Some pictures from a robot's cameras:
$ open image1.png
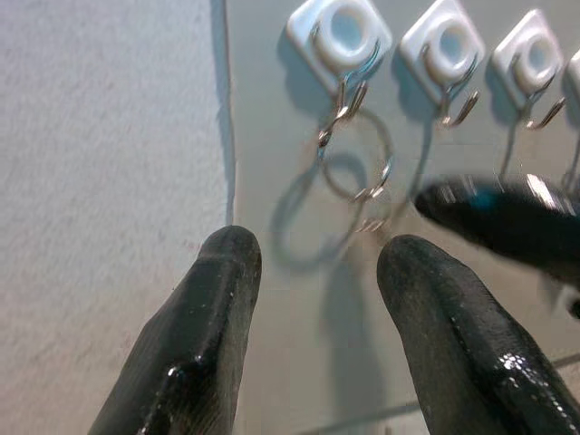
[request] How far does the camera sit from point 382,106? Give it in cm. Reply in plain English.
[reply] The distance between the camera and point 382,106 comes out to 18.4cm.
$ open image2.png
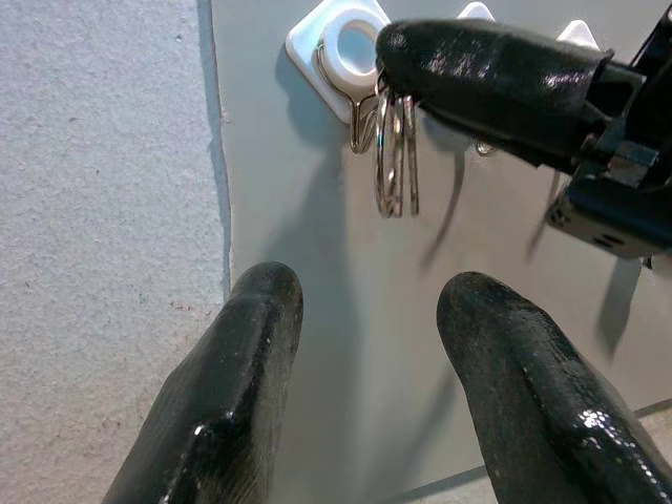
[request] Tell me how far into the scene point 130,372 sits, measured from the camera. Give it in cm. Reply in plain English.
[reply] The image puts point 130,372 at a depth of 15.7cm.
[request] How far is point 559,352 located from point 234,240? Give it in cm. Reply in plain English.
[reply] The Euclidean distance from point 559,352 to point 234,240 measures 12.4cm.
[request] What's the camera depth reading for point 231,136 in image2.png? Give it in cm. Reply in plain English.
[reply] From where the picture was taken, point 231,136 in image2.png is about 15.6cm away.
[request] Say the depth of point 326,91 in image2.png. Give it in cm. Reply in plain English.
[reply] The distance from the camera to point 326,91 in image2.png is 16.4cm.
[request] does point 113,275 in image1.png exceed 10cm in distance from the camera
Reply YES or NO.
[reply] YES
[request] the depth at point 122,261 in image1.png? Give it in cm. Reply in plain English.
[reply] The camera depth at point 122,261 in image1.png is 15.7cm.
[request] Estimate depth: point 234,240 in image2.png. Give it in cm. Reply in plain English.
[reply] The camera sees point 234,240 in image2.png at a depth of 16.3cm.
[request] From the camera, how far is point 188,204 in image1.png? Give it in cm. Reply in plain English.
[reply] The image puts point 188,204 in image1.png at a depth of 16.3cm.
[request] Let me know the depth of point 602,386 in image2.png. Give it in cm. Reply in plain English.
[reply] Looking through the camera, point 602,386 in image2.png is about 6.1cm away.
